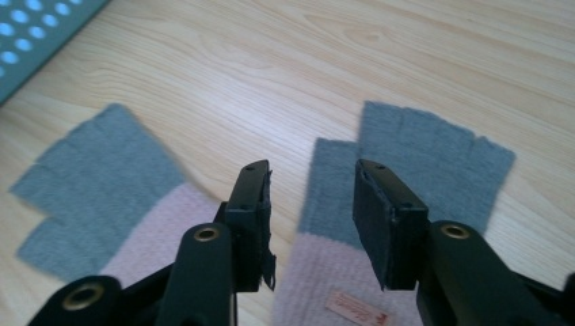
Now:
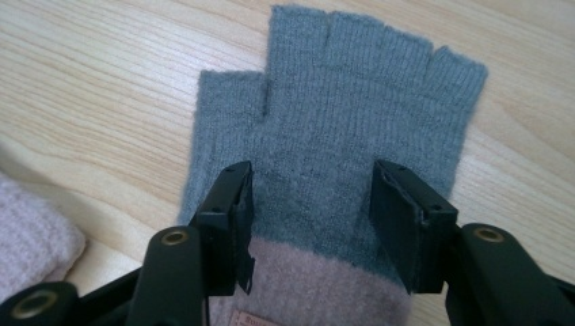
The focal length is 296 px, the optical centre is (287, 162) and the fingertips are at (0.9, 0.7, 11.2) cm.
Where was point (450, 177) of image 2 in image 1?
[484, 225]
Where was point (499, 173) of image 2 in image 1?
[524, 228]
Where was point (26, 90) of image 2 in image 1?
[205, 138]
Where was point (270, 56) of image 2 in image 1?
[362, 132]
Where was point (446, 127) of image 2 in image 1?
[482, 191]
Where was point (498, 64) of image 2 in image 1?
[527, 151]
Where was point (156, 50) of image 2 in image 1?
[286, 121]
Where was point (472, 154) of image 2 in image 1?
[502, 212]
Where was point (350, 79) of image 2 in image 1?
[415, 152]
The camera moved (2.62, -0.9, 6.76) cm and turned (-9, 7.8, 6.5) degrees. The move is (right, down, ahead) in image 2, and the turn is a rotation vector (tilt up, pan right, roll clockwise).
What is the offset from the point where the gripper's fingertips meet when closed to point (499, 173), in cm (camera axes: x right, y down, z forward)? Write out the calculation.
Same point in image 1: (524, 228)
Lens distortion: small
With the camera's turn undone = (524, 228) rotated by (9, -7.8, -6.5) degrees = (464, 155)
Parallax in x = 464 - 499 = -35 px
Pixels from centre = 464 - 287 = 177 px
Depth = (focal length × move right - pixels from centre × move ahead) / parallax = (296 × 2.62 - 177 × 6.76) / (-35) = (775.52 - 1196.52) / (-35) = -421 / (-35) = 12.0 cm
Right of the camera = (x - centre x) × depth / focal length = (499 - 287) × 12.0 / 296 = 8.6 cm
Down from the camera = (y - centre y) × depth / focal length = (173 - 162) × 12.0 / 296 = 0.4 cm
From the fingertips = (right, down, depth) - fingertips = (8.6, 0.4, 12.0) - (0.9, 0.7, 11.2) = (7.7, -0.3, 0.8) cm
Would the fingertips close on that exact spot? no
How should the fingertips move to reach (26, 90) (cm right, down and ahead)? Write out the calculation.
Same point in image 1: (205, 138)
Lens distortion: small
With the camera's turn undone = (205, 138) rotated by (9, -7.8, -6.5) degrees = (152, 100)
Parallax in x = 152 - 26 = 126 px
Pixels from centre = 152 - 287 = -135 px
Depth = (focal length × move right - pixels from centre × move ahead) / parallax = (296 × 2.62 - (-135) × 6.76) / 126 = (775.52 - (-912.6)) / 126 = 1688.12 / 126 = 13.4 cm
Right of the camera = (x - centre x) × depth / focal length = (26 - 287) × 13.4 / 296 = -11.8 cm
Down from the camera = (y - centre y) × depth / focal length = (90 - 162) × 13.4 / 296 = -3.3 cm
From the fingertips = (right, down, depth) - fingertips = (-11.8, -3.3, 13.4) - (0.9, 0.7, 11.2) = (-12.7, -4.0, 2.2) cm
Would the fingertips close on that exact spot? no
